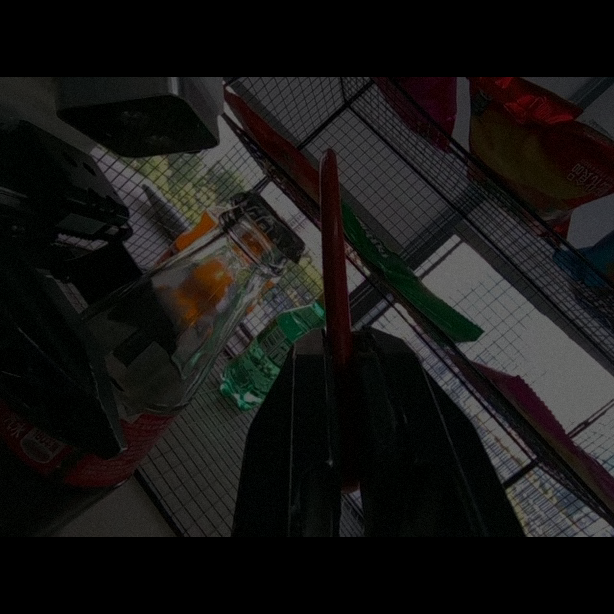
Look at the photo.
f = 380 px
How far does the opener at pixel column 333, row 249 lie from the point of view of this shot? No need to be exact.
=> Close to 3 inches.
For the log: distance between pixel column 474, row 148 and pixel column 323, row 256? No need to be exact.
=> About 12 inches, straight-line.
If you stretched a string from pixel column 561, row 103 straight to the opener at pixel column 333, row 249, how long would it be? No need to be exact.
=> Just about 12 inches.
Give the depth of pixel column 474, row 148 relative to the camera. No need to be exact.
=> 13 inches.
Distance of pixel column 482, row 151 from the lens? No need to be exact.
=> 13 inches, roughly.
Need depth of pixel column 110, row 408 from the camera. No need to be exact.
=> The depth is 4 inches.
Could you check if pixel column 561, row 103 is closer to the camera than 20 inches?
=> yes
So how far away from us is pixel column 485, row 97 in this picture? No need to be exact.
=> Looks like 11 inches.
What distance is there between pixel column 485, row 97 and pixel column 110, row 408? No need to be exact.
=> Somewhere around 13 inches.
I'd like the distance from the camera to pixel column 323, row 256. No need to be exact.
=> Roughly 3 inches from the viewpoint.
